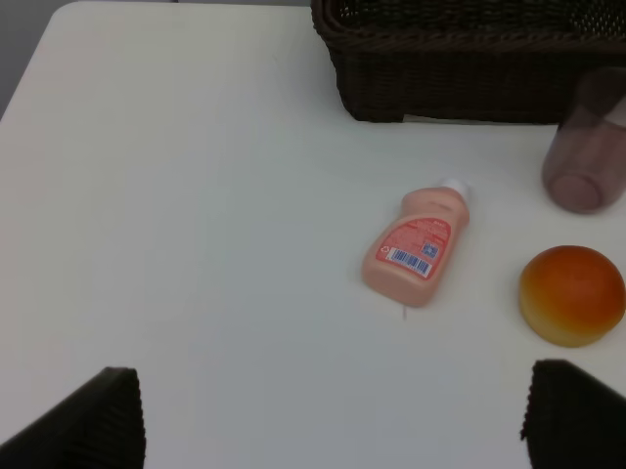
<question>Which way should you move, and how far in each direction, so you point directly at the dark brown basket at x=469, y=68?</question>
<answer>4.8 in right, 0.5 in up.</answer>
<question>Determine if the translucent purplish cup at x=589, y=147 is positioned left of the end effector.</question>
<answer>Nope.</answer>
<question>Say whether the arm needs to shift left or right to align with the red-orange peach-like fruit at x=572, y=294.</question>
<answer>Right.</answer>
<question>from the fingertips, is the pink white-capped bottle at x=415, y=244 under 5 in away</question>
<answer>Nope.</answer>
